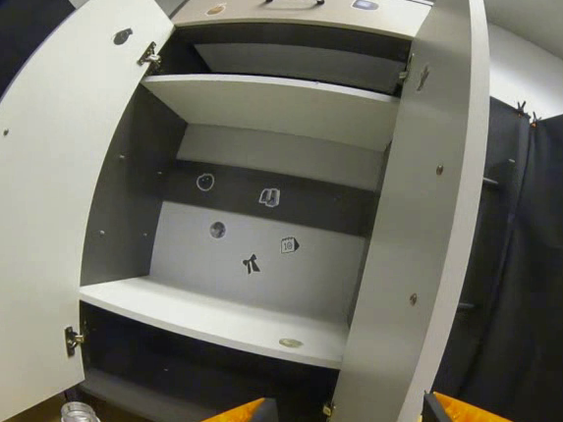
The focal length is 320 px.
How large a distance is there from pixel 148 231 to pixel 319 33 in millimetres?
579

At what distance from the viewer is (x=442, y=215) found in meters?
0.182

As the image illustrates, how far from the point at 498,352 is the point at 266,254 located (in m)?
0.876

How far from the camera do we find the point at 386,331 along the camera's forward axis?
0.774 ft

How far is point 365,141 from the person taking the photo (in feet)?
2.068

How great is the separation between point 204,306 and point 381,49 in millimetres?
644

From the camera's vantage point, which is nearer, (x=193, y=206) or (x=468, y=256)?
(x=468, y=256)

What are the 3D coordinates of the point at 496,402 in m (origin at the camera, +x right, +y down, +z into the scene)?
(0.703, 0.719, 0.673)

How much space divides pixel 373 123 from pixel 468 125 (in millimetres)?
389

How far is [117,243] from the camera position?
56.4 cm

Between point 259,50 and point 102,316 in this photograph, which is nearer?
point 102,316

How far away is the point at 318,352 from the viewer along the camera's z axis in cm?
41.0

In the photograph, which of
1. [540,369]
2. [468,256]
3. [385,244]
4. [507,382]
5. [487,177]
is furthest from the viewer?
[487,177]

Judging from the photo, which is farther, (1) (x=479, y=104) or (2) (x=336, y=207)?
(2) (x=336, y=207)

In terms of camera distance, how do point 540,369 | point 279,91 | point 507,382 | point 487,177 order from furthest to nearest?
point 487,177 → point 507,382 → point 540,369 → point 279,91

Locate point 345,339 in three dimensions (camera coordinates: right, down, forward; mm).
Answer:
(108, 256, 501)

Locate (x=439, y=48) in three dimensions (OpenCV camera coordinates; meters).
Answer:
(0.152, -0.207, 0.263)

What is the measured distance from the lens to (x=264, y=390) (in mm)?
615

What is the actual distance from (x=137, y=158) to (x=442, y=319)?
1.979ft

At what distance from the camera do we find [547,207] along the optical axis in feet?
2.598

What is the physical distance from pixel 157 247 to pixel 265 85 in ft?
1.541

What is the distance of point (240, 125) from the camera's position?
689mm

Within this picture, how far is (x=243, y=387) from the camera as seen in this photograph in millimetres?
612
